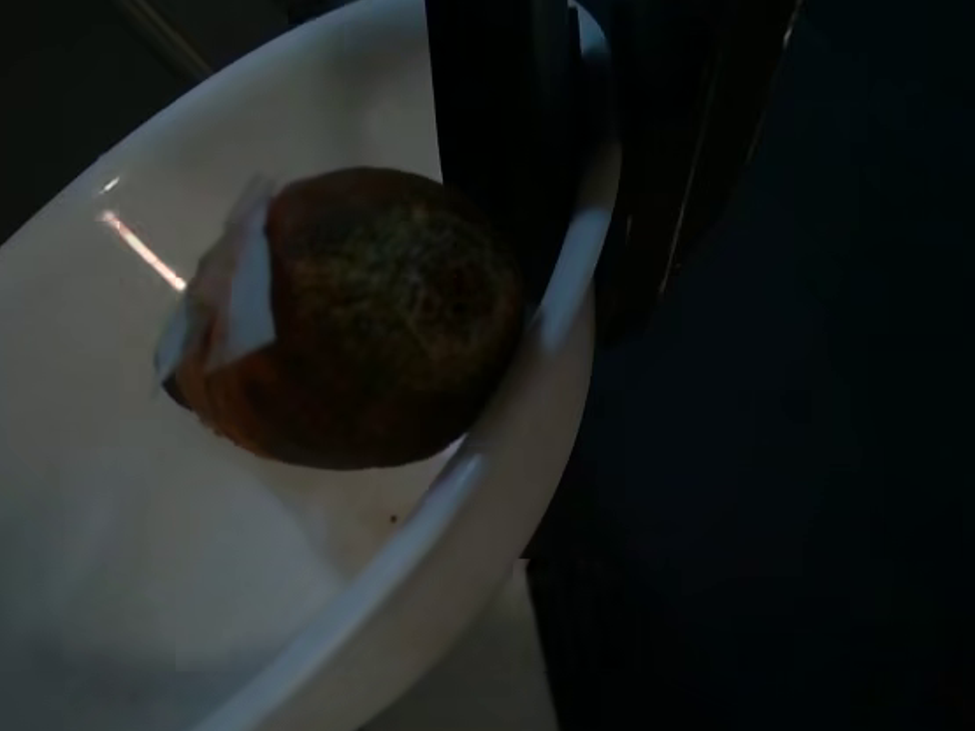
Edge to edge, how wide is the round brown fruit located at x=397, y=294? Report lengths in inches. roughly 0.9 inches
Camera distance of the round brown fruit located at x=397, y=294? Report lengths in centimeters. roughly 6.5 centimeters
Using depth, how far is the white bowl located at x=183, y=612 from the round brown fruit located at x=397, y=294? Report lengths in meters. roughly 0.101 meters
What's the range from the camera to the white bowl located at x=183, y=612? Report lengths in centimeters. roughly 13.6 centimeters
